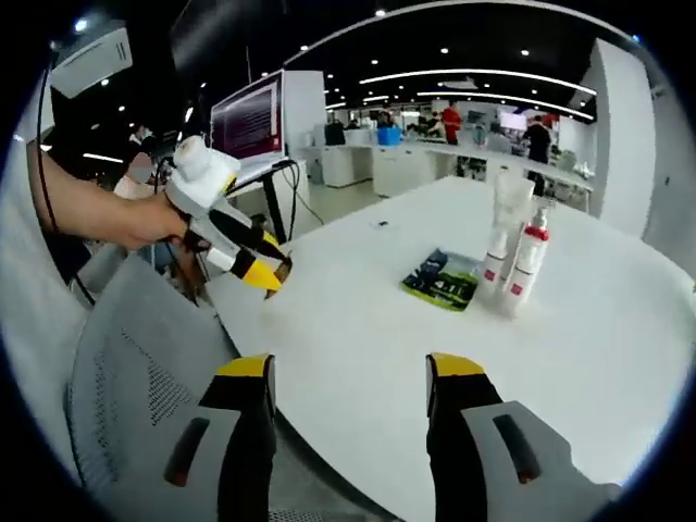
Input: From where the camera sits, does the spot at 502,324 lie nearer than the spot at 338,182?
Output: yep
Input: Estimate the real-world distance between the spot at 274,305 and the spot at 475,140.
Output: roughly 495 centimetres
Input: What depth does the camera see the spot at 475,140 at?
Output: Looks like 374 centimetres.
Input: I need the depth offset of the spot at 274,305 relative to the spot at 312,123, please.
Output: Just about -360 centimetres.
